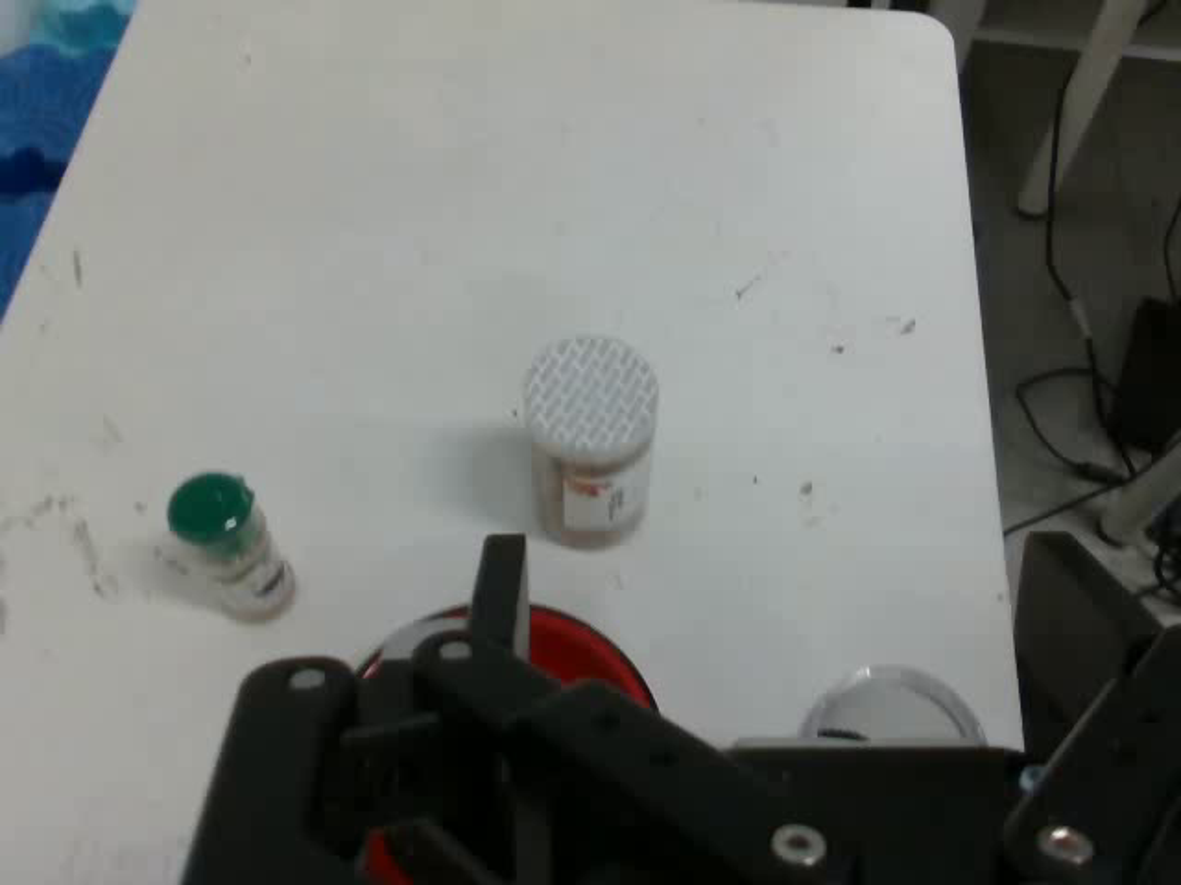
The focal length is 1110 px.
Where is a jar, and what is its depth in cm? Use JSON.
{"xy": [593, 391], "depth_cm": 52.5}
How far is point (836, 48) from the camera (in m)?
0.807
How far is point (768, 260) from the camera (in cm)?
71.4
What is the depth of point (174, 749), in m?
0.560
